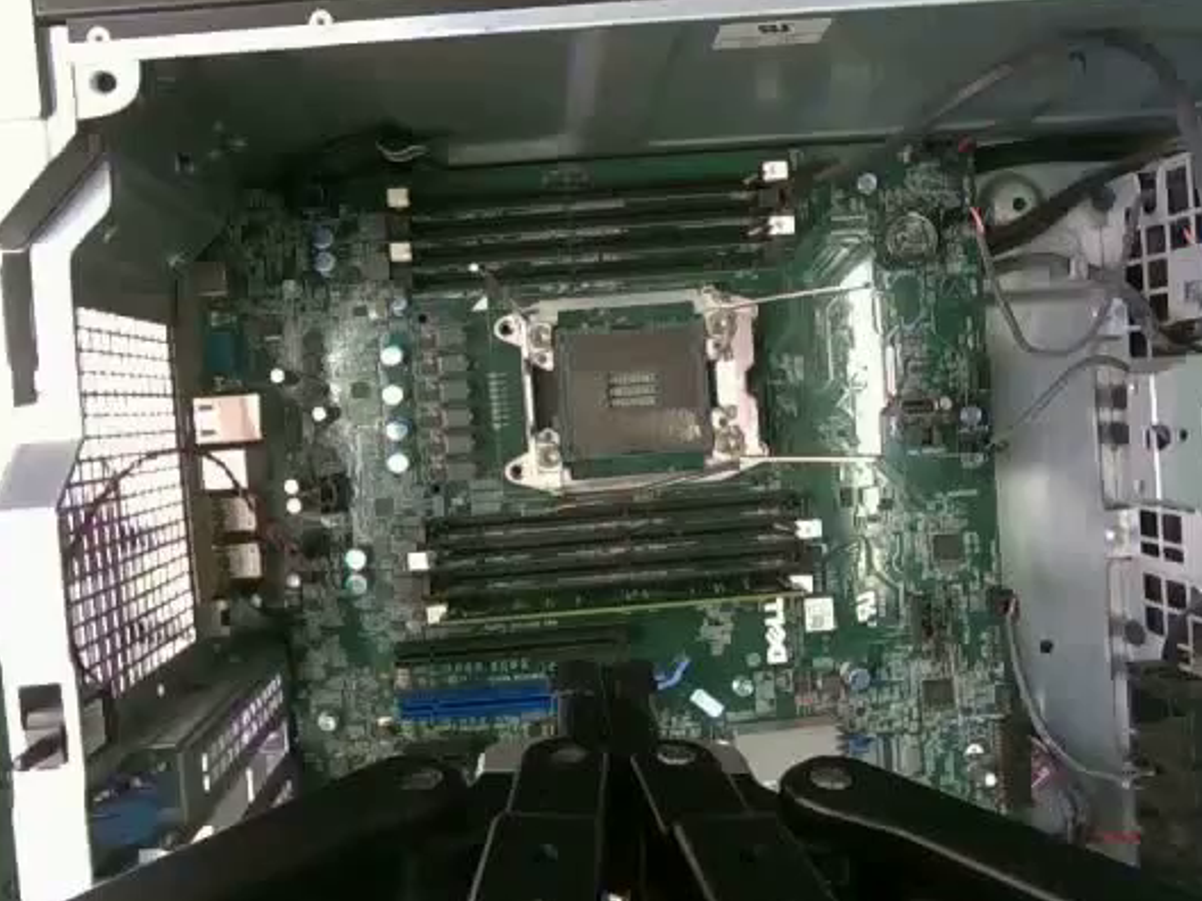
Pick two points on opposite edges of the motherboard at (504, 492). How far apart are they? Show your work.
Physical span: about 30.5 cm
Edge pixels: (219, 502), (990, 476)
Apparent span = sqrt((990 - 219)^2 + (502 - 476)^2) = 771 px
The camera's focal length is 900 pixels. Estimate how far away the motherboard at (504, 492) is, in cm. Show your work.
Depth = focal length * physical span / apparent span = 900 * 30.5 / 771 = 35.6 cm
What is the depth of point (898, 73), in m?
0.284
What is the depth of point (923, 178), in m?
0.360
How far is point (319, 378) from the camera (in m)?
0.355
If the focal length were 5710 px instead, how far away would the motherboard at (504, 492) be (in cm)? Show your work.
Depth = focal length * physical span / apparent span = 5710 * 30.5 / 771 = 225.9 cm
